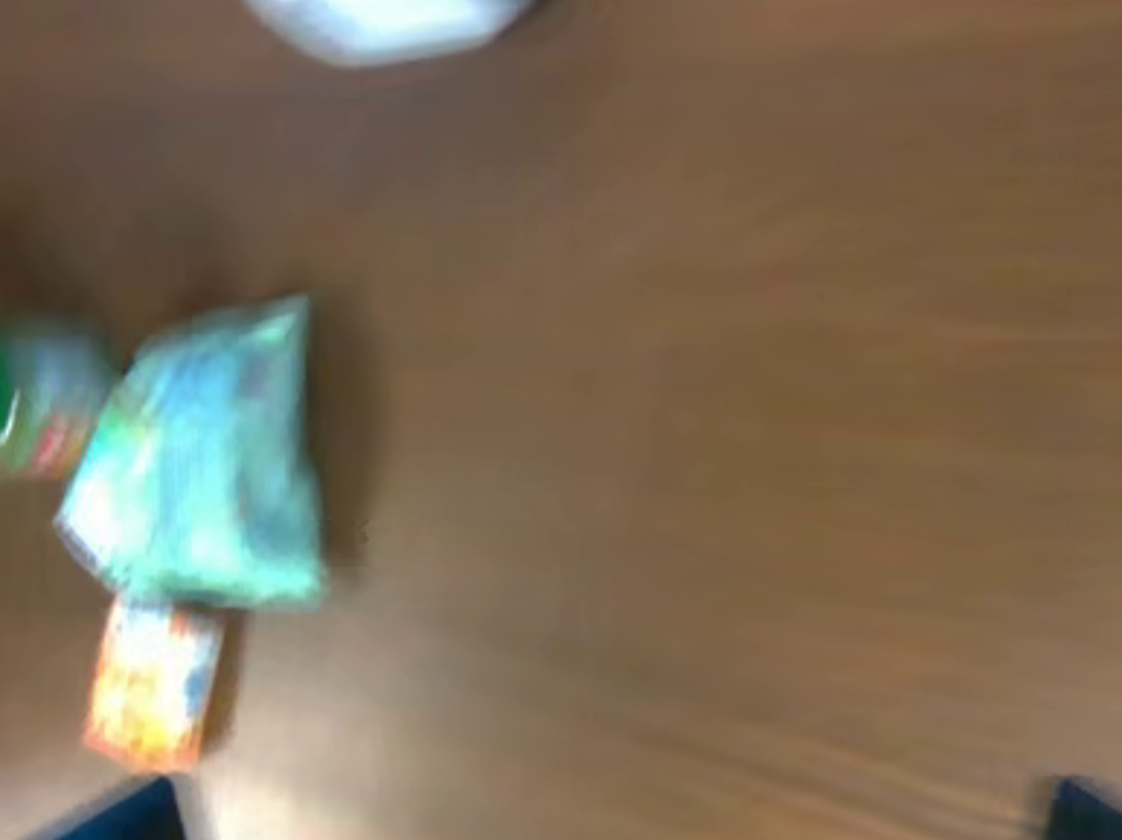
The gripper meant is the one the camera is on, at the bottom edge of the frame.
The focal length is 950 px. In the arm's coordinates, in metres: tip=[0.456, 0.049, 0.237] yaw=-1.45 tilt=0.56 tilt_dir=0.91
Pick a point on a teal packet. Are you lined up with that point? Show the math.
Teal packet: at (187, 518)
Going straight down, the gripper lands at: (904, 559)
Error right in the image ≈ -0.279 m
Error up in the image ≈ 0.008 m
Image right, in the arm's axes = (cos(yaw), sin(yaw)) = (cos(-1.45), sin(-1.45)) = (0.121, -0.993)
Image up, in the arm's axes = (-sin(yaw), cos(yaw)) = (0.993, 0.121)
Move = error right × image right + error up × image up = -0.279 × (0.121, -0.993) + 0.008 × (0.993, 0.121) = (-0.026, 0.278) m
Target = tip + move = (0.456, 0.049) + (-0.026, 0.278) = (0.430, 0.327) m
Distance to move = √((-0.026)² + 0.278²) = 0.279 m
Lined up (within 0.02 m)? 0.279 ≥ 0.02, so no
